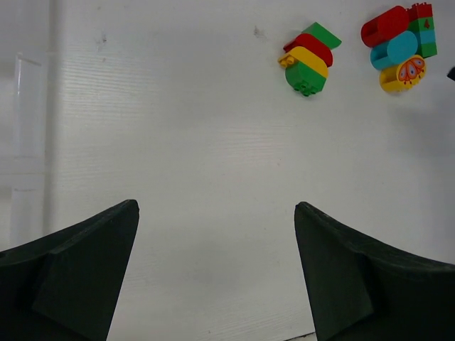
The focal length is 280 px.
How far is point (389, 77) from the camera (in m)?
0.416
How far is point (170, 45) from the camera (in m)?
0.332
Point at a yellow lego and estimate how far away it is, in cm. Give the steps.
Pixel: (299, 53)
Edges: (284, 54), (326, 65)
Apparent span = sqrt((326 - 284)^2 + (65 - 54)^2) = 43 px
True span: about 5.9 cm
Distance from the camera = focal length * true span / apparent span = 280 * 5.9 / 43 = 38.4 cm
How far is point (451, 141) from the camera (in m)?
0.493
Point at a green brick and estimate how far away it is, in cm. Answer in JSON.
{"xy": [315, 30], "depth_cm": 35.7}
